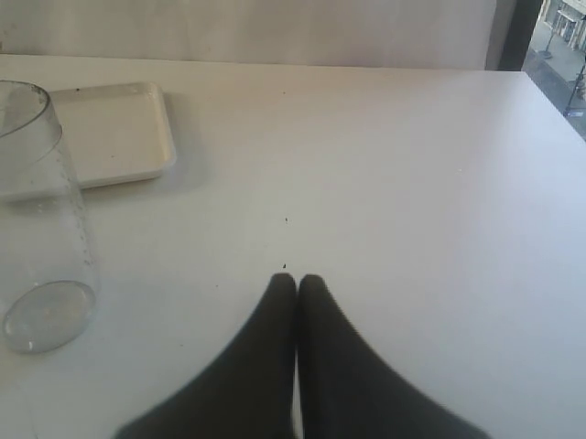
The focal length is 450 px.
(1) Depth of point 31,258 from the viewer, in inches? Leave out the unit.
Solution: 10.2
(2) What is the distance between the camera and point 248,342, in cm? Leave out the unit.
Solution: 8.3
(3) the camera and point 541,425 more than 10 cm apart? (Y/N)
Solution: Y
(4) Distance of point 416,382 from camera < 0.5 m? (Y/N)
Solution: Y
